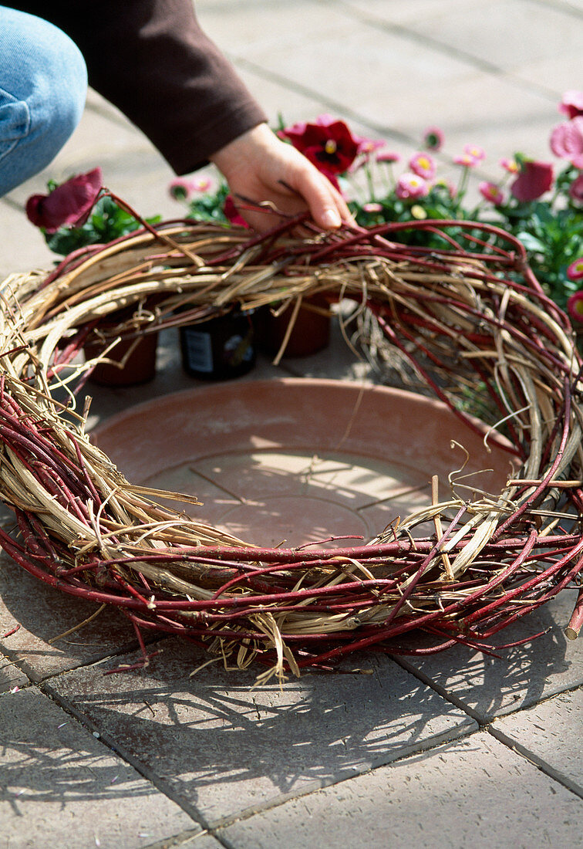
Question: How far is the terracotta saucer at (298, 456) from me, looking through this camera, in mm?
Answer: About 1159 millimeters.

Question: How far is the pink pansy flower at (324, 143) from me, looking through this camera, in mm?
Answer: About 1254 millimeters.

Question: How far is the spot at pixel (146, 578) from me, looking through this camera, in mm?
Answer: About 904 millimeters.

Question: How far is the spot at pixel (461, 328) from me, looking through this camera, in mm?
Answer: About 1137 millimeters.

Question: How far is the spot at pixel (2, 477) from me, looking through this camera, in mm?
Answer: About 946 millimeters.

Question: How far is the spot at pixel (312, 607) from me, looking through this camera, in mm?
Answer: About 877 millimeters.

